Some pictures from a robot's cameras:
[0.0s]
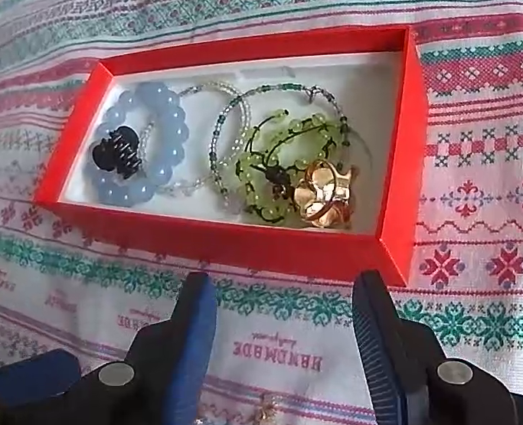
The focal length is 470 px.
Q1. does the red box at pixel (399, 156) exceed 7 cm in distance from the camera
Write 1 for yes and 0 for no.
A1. 1

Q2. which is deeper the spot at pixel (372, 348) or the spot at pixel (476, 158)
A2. The spot at pixel (476, 158) is the more distant one.

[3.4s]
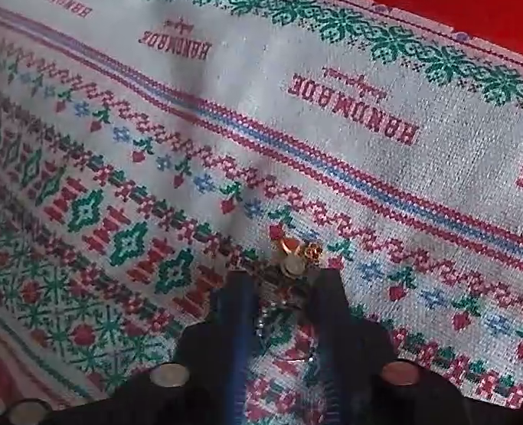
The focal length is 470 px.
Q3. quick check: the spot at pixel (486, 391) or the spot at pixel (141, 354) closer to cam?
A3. It's the spot at pixel (486, 391).

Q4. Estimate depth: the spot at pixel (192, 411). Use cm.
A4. 7.7 cm from the camera.

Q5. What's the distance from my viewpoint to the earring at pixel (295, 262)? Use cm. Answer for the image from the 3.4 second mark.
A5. 12.3 cm.

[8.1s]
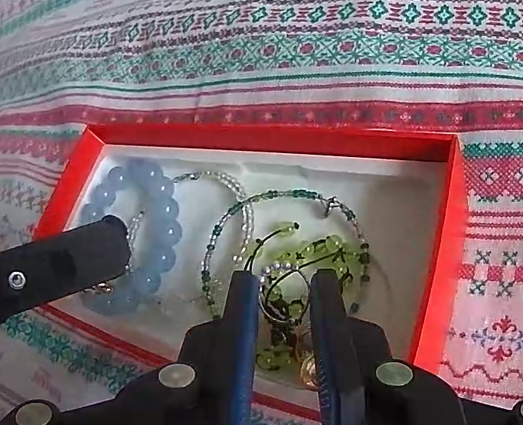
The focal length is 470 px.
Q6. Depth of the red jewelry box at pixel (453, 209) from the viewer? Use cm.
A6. It's 13.4 cm away.

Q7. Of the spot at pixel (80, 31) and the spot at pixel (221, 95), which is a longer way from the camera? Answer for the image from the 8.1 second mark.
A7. The spot at pixel (80, 31), it's more distant.

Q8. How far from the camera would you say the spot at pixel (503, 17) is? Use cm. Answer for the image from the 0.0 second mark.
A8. Depth: 20.1 cm.

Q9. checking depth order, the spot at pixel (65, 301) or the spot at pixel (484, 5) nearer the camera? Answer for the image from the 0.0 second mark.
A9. It's the spot at pixel (484, 5).

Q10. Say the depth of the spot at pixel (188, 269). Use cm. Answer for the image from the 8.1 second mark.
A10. The depth is 18.3 cm.

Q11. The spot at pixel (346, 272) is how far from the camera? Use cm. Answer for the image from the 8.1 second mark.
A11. 15.2 cm.

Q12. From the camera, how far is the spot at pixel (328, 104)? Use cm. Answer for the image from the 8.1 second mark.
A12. I'd estimate 21.9 cm.

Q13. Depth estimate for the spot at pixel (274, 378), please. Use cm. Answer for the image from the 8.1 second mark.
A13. Roughly 14.2 cm.

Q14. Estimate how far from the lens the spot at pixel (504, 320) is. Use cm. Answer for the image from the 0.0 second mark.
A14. 15.7 cm, roughly.

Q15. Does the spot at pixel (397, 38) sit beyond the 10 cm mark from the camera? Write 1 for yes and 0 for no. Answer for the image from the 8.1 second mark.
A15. 1

